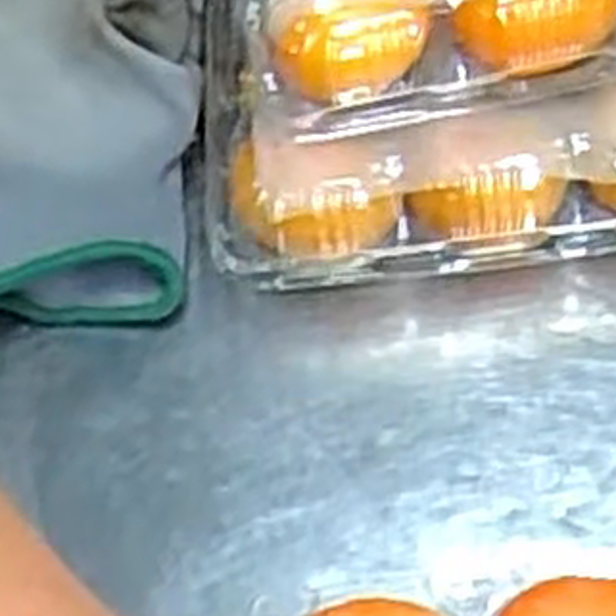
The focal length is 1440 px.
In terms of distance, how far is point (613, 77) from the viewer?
1.370ft

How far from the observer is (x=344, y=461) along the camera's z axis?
433 mm

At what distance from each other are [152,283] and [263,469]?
0.073 m

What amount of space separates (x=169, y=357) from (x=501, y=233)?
11.2 cm

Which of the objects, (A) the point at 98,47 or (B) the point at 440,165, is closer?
(B) the point at 440,165

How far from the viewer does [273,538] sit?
423 mm

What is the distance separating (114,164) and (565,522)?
18.8 cm

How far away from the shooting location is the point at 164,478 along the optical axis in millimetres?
439

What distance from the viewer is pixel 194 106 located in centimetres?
48.2

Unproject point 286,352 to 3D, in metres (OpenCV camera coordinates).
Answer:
(-0.007, 0.014, 0.464)

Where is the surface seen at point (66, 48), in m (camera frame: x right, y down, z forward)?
(-0.081, -0.087, 0.484)

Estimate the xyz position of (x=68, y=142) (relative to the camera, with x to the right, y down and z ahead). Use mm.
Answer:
(-80, -55, 481)

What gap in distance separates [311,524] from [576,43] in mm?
159

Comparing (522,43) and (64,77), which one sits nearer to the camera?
(522,43)

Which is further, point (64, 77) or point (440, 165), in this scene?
point (64, 77)

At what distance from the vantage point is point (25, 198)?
0.483 metres

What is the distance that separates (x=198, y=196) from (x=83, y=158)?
40 millimetres

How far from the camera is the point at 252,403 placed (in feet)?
1.477

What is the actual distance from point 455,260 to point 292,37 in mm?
88

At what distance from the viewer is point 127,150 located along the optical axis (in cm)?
47.9

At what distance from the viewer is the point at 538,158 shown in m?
0.429
